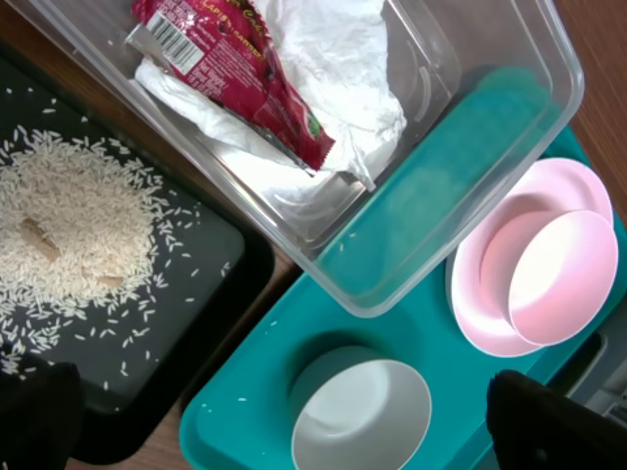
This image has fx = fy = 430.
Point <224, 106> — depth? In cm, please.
around 24 centimetres
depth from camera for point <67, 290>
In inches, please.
around 10 inches
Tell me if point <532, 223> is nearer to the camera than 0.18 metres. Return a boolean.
false
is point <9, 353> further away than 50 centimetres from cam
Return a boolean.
false
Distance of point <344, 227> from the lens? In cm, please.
around 32 centimetres
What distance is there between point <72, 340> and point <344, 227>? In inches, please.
around 8 inches
